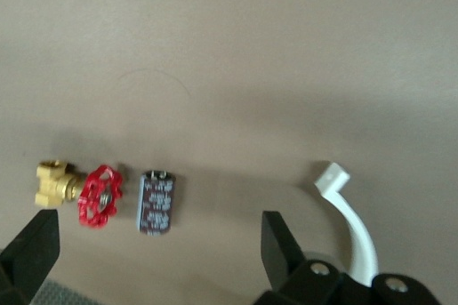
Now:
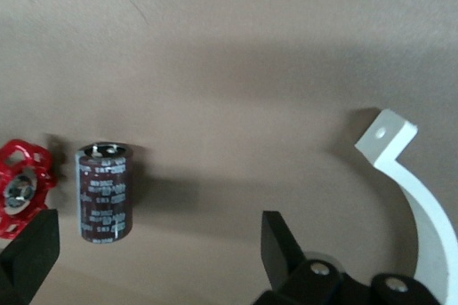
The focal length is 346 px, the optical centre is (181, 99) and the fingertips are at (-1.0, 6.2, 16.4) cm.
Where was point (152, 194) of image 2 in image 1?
[184, 206]
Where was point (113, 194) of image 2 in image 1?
[163, 203]
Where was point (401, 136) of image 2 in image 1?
[340, 178]
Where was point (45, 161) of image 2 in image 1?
[119, 179]
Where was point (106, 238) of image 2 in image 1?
[156, 232]
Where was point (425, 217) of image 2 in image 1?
[355, 233]
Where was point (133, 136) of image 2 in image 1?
[175, 167]
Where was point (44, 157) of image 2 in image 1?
[118, 177]
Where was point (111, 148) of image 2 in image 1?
[162, 175]
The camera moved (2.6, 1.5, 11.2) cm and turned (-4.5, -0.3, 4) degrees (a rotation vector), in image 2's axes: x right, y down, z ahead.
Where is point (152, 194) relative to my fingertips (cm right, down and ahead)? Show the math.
In image 1: (184, 206)
Lens distortion: small
Without the rotation = (184, 206) rotated by (4.5, 0.3, -4) degrees = (192, 176)
Shift in x = 192 − 152 = 40 px
Pixels from centre = 192 − 181 = 11 px
Depth = (focal length × move right − pixels from centre × move ahead) ÷ shift = (346 × 2.6 − 11 × 11.2) ÷ 40 = (899.6 − 123.2) ÷ 40 = 776.4 ÷ 40 = 19.4 cm
Right of the camera = (x − centre x) × depth ÷ focal length = (152 − 181) × 19.4 ÷ 346 = -1.6 cm
Down from the camera = (y − centre y) × depth ÷ focal length = (194 − 99) × 19.4 ÷ 346 = 5.3 cm
Offset = (right, down, depth) − fingertips = (-1.6, 5.3, 19.4) − (-1.0, 6.2, 16.4) = (-0.6, -0.9, 3.0) cm
Is that point where the fingertips would close? no
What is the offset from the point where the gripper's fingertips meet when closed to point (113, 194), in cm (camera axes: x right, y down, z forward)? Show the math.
In image 1: (163, 203)
Lens distortion: small
Without the rotation = (163, 203) rotated by (4.5, 0.3, -4) degrees = (171, 175)
Shift in x = 171 − 113 = 58 px
Pixels from centre = 171 − 181 = -10 px
Depth = (focal length × move right − pixels from centre × move ahead) ÷ shift = (346 × 2.6 − (-10) × 11.2) ÷ 58 = (899.6 − (-112)) ÷ 58 = 1011.6 ÷ 58 = 17.4 cm
Right of the camera = (x − centre x) × depth ÷ focal length = (113 − 181) × 17.4 ÷ 346 = -3.4 cm
Down from the camera = (y − centre y) × depth ÷ focal length = (194 − 99) × 17.4 ÷ 346 = 4.8 cm
Offset = (right, down, depth) − fingertips = (-3.4, 4.8, 17.4) − (-1.0, 6.2, 16.4) = (-2.4, -1.4, 1.0) cm
Is that point where the fingertips would close? maybe
